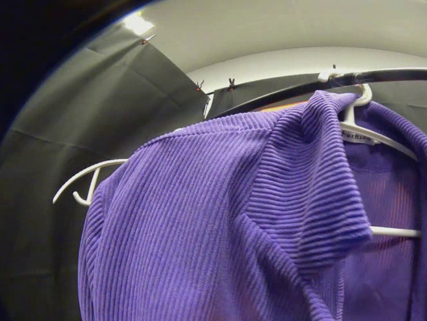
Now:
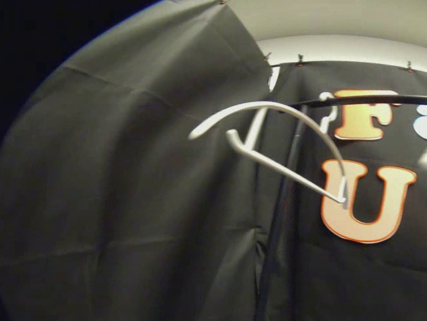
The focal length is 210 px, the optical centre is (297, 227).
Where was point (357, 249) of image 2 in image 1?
hidden
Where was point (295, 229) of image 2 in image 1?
hidden
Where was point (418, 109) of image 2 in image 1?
hidden
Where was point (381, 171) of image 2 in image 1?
hidden
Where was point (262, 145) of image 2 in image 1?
hidden
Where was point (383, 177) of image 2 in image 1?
hidden
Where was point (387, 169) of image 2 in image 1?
hidden
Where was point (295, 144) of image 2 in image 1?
hidden
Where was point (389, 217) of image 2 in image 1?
hidden
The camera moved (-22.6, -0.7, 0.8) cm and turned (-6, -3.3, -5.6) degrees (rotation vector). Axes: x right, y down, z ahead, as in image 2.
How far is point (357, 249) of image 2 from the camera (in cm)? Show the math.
Match in image 1: hidden, so can't triangulate
Depth by eye ~ 70.7 cm
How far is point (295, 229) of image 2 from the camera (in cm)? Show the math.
Match in image 1: hidden, so can't triangulate
Depth by eye ~ 82.6 cm
